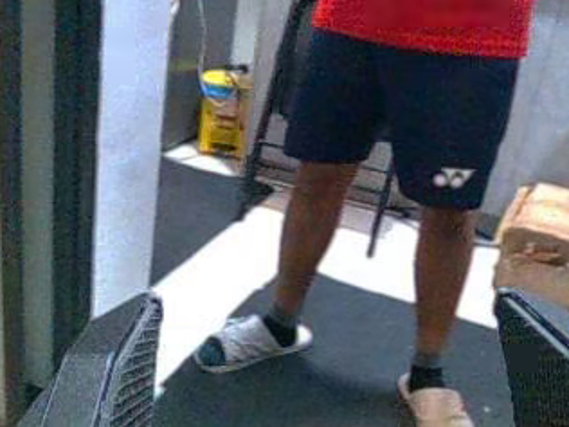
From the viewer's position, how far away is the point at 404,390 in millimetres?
1403

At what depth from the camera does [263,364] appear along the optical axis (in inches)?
56.95

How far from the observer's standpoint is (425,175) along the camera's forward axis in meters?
1.183

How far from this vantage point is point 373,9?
1131 millimetres

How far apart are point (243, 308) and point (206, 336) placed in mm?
144

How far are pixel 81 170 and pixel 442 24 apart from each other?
0.577 metres

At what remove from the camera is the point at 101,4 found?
1.001 m

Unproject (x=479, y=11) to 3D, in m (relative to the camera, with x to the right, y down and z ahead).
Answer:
(0.282, -0.293, 1.079)

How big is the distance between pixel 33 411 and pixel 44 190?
102.1 centimetres

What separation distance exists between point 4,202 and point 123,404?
37.96 inches

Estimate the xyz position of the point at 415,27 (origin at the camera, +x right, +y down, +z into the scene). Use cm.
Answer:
(19.4, -27.8, 110.9)

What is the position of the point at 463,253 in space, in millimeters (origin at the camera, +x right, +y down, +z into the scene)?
(312, 70, 1296)

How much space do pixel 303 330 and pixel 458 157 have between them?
21.56 inches

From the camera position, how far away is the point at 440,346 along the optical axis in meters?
1.365

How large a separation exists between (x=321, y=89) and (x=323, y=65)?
1.53 inches

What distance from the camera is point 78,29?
99.0 centimetres

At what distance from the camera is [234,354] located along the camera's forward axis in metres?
1.408

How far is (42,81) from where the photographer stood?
3.247 ft
